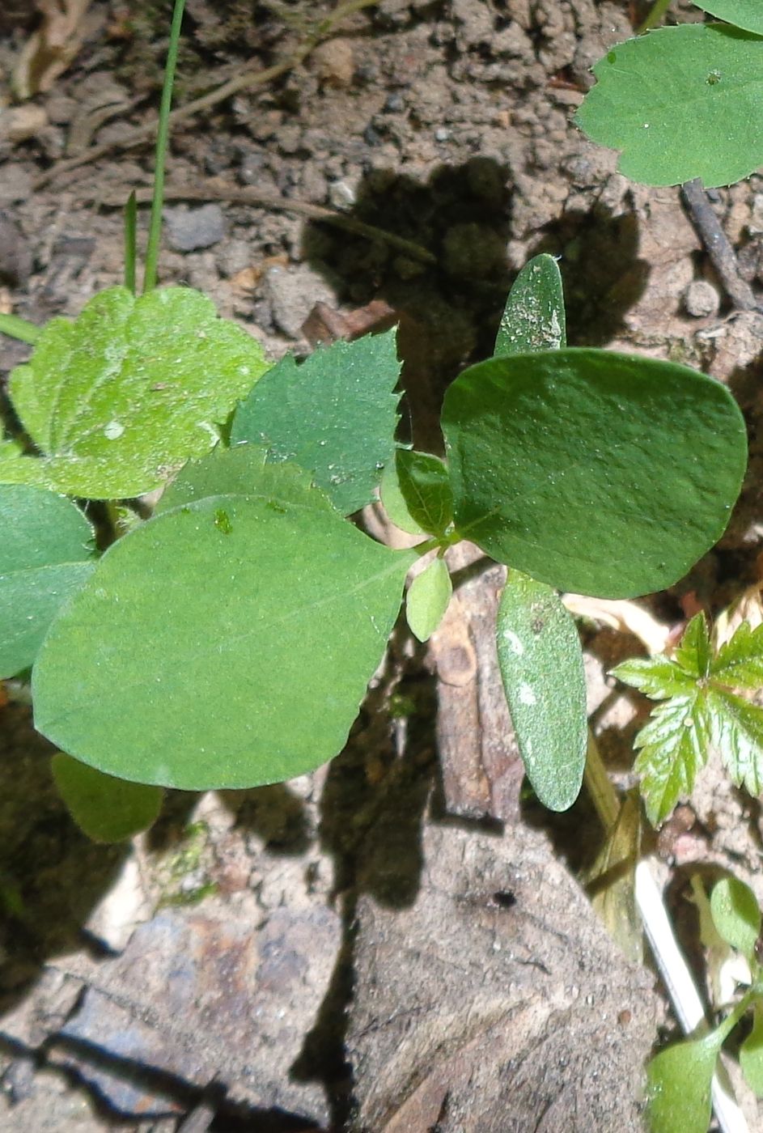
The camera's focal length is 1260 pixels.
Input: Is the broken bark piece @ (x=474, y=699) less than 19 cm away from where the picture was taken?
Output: Yes.
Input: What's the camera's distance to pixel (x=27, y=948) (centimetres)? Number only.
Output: 11.4
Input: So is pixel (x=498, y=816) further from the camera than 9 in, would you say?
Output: No.
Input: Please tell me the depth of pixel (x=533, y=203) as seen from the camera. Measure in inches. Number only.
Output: 4.8
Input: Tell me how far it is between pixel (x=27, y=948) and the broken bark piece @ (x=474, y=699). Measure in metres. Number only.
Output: 0.046
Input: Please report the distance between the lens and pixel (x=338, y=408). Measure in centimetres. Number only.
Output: 9.3
